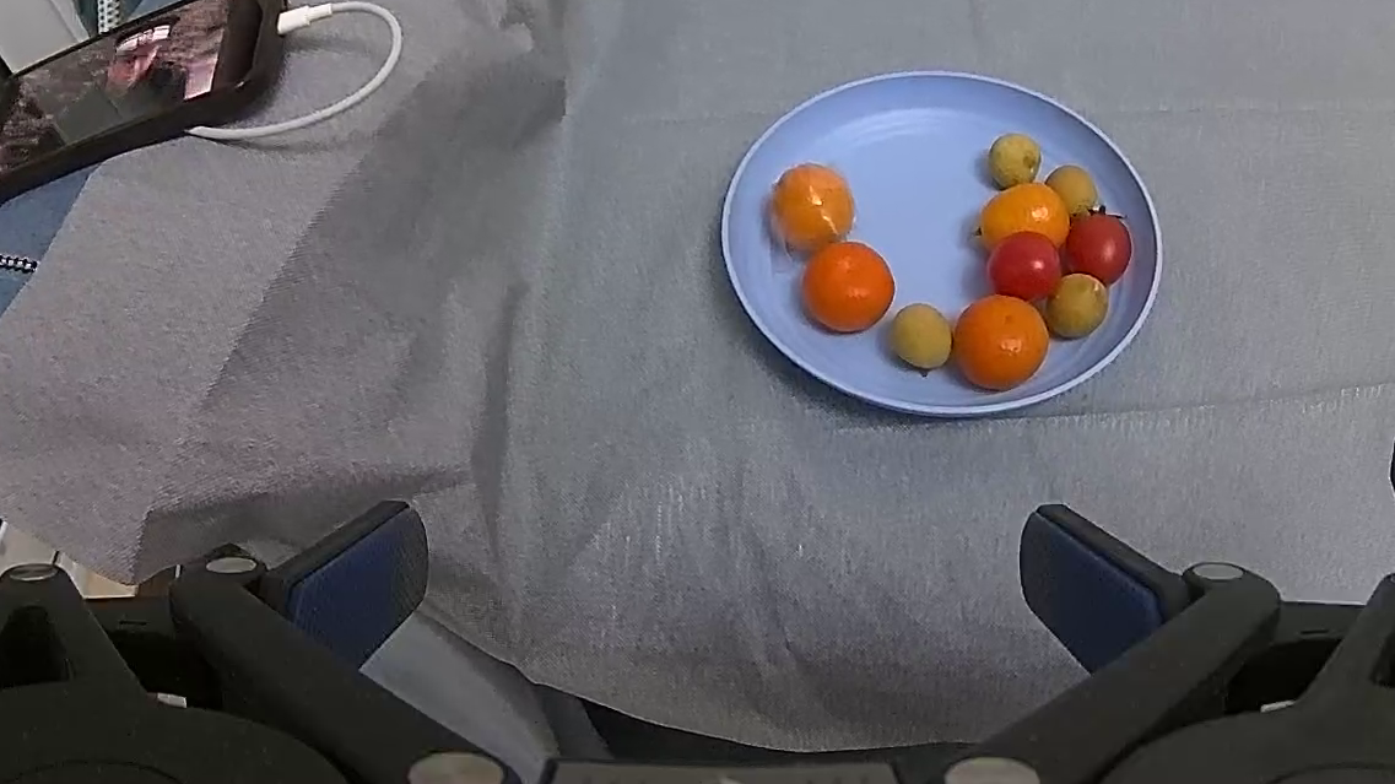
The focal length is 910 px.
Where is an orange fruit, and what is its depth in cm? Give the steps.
Position in the image: (848, 282)
Endpoints: (801, 287), (893, 287)
Size in the image = 893 - 801 = 92 px
True size ≈ 3.8 cm
Distance = focal length × true size / size in the image = 910 × 3.8 / 92 = 37.6 cm
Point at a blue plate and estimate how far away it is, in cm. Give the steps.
Position in the image: (909, 144)
Endpoints: (723, 244), (1158, 244)
Size in the image = 1158 - 723 = 435 px
True size ≈ 19.5 cm
Distance = focal length × true size / size in the image = 910 × 19.5 / 435 = 40.8 cm
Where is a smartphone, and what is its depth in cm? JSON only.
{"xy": [193, 60], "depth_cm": 29.8}
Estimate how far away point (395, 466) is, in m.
0.295
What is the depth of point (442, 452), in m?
0.316
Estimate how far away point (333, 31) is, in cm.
32.4
